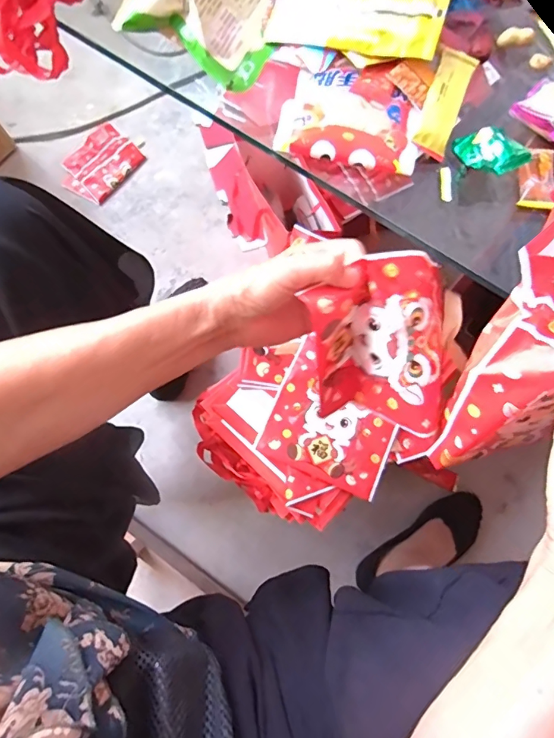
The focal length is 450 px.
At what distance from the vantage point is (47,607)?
0.964 ft

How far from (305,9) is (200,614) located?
58.7 centimetres

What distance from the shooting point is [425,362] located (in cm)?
36.1

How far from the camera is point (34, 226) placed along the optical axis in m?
0.387

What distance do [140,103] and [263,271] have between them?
0.917 metres

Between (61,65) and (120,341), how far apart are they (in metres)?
0.371

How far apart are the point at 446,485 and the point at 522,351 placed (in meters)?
0.570

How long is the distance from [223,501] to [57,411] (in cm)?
51.4

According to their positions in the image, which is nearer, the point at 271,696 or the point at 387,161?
the point at 271,696

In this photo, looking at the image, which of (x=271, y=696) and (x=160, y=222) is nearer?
(x=271, y=696)

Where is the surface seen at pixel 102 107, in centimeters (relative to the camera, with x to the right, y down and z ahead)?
(-39.4, -59.0, 102.0)

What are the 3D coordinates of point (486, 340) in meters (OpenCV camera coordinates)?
(0.141, -0.019, 0.303)

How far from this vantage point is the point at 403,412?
0.378 meters

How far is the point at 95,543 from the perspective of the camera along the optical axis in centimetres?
41.9

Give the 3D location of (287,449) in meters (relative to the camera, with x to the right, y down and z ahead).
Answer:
(0.012, 0.094, 0.529)

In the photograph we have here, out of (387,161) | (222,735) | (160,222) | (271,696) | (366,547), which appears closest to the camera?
(222,735)

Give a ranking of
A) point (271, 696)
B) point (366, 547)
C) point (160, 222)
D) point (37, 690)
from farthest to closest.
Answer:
point (160, 222), point (366, 547), point (271, 696), point (37, 690)

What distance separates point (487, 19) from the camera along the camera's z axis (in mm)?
435

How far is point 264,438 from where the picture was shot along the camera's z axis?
1.737 ft

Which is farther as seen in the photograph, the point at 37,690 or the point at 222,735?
the point at 222,735

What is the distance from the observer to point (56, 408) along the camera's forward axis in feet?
0.982

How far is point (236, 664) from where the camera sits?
1.135 feet

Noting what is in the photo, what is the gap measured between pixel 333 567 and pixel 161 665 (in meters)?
0.495
